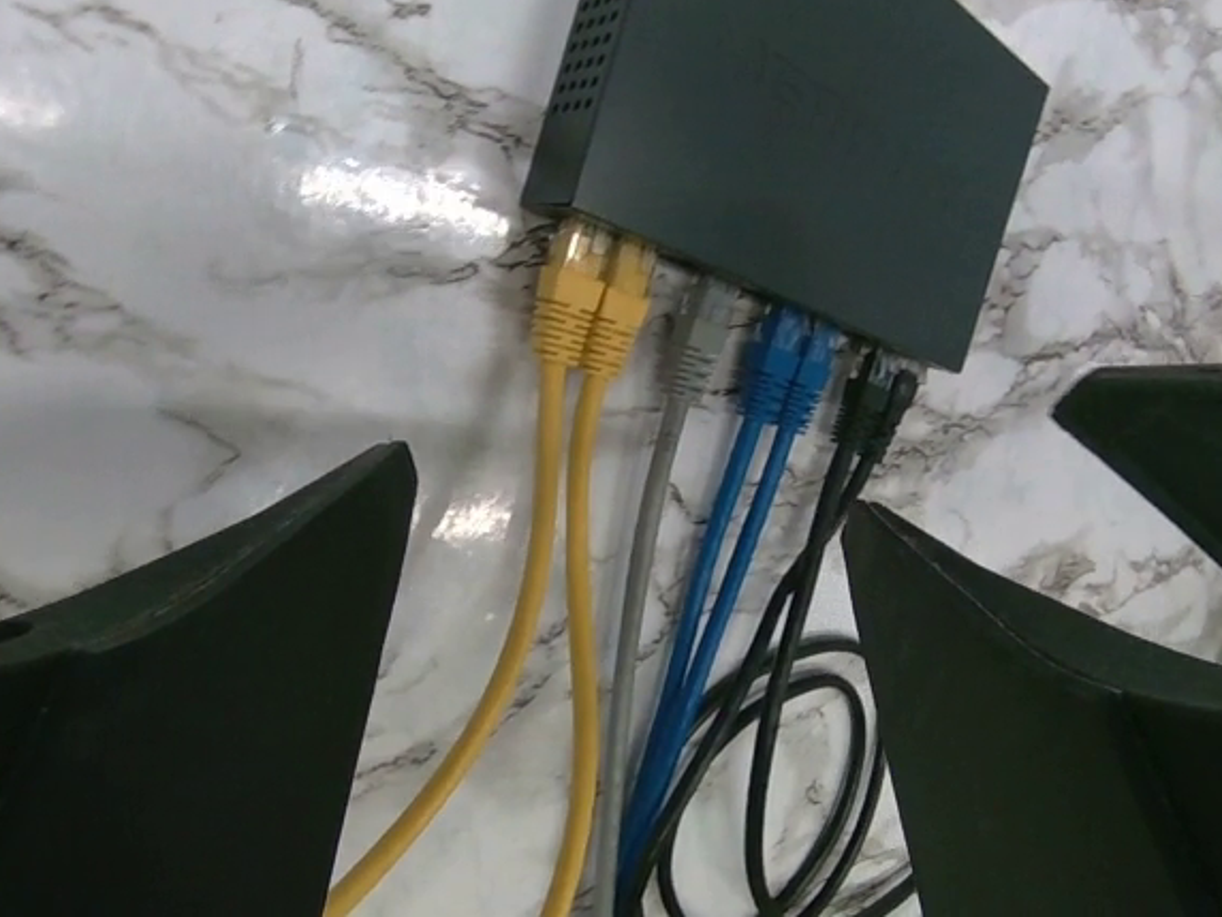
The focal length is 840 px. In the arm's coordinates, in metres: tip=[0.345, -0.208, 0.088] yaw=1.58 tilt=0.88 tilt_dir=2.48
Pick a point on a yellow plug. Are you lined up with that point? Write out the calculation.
Yellow plug: at (577, 255)
Spot straight below the gripper: (457, 440)
Gap right in the picture ≈ 0.024 m
Gap up in the picture ≈ 0.045 m
Picture right, in the arm's axes = (cos(yaw), sin(yaw)) = (cos(1.58), sin(1.58)) = (-0.009, 1.000)
Picture up, in the arm's axes = (-sin(yaw), cos(yaw)) = (-1.000, -0.009)
Move = gap right × picture right + gap up × picture up = 0.024 × (-0.009, 1.000) + 0.045 × (-1.000, -0.009) = (-0.045, 0.024) m
Goal = tip + move = (0.345, -0.208) + (-0.045, 0.024) = (0.300, -0.184) m
Length of the move = √((-0.045)² + 0.024²) = 0.051 m
Lined up (within 0.02 m)? 0.051 ≥ 0.02, so no
